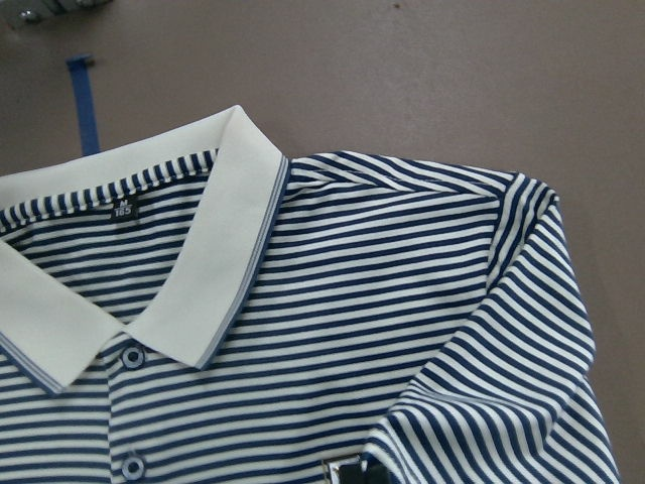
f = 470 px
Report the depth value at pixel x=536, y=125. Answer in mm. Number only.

247

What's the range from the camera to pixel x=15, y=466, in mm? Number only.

226

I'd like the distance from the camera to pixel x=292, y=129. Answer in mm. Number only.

256

